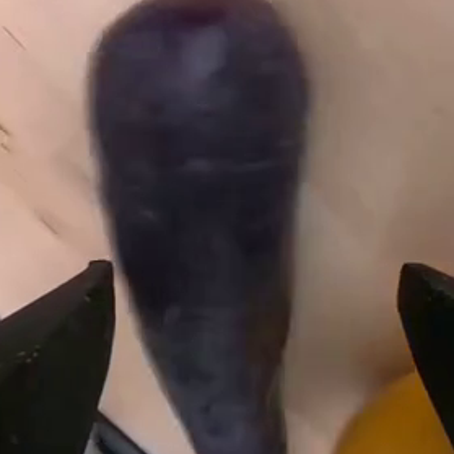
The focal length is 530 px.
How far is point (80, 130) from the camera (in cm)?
12.1
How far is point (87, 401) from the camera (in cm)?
8.7
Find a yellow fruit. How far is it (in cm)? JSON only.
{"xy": [407, 433], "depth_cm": 10.3}
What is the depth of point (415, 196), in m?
0.11
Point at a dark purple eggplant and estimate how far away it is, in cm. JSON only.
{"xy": [205, 205], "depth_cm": 9.0}
